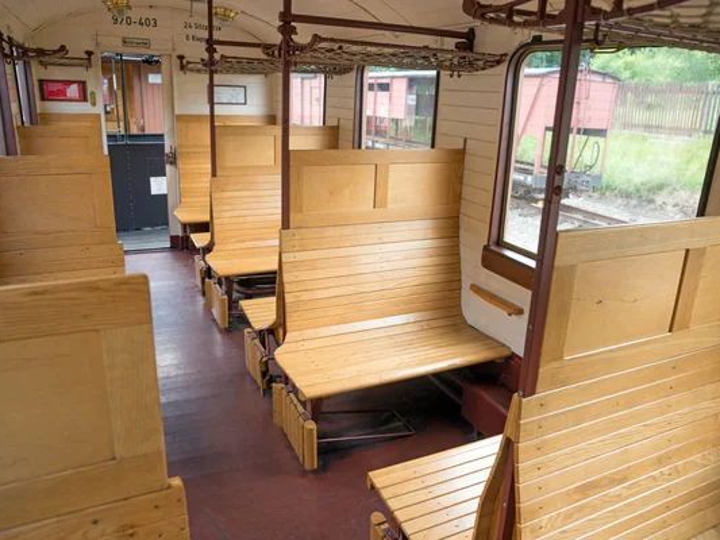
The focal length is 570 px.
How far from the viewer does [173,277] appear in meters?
7.07

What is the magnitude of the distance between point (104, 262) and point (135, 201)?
5688 mm

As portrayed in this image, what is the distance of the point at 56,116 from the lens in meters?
7.16

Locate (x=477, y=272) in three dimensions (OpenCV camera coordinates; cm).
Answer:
(92, 2, 443)

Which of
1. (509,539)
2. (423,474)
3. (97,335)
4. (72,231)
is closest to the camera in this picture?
(97,335)

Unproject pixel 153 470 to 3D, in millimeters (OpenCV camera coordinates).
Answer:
(-603, 586, 1666)

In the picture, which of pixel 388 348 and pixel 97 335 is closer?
pixel 97 335

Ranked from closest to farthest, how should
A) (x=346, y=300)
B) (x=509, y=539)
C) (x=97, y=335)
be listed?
(x=97, y=335)
(x=509, y=539)
(x=346, y=300)

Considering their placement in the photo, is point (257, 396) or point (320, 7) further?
point (320, 7)

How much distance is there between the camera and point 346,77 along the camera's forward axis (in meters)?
6.47

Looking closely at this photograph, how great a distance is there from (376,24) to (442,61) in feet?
2.22

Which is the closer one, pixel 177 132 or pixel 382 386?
pixel 382 386

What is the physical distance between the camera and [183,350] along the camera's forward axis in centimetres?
508

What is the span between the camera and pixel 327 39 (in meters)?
3.49

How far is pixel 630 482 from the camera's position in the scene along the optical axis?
2.20 meters

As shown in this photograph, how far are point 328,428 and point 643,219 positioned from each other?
2.45 meters

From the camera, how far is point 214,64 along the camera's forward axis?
5.22 m

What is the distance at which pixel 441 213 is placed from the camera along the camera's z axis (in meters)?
4.50

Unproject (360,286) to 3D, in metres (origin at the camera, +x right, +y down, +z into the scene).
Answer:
(0.00, 0.12, 4.16)

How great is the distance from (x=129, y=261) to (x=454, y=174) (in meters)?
5.07

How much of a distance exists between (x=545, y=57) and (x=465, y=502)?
2843 millimetres

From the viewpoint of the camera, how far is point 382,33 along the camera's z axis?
5474mm

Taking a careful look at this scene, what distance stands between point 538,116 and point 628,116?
2.19ft
